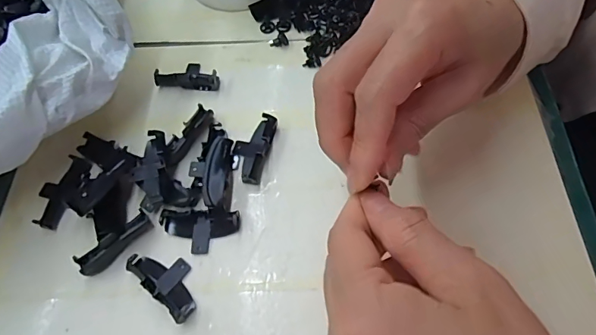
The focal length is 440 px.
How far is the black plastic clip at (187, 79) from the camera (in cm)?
29.4
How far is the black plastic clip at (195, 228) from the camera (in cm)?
23.6
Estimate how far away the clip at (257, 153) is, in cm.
26.0
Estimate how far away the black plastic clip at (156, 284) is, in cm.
22.5
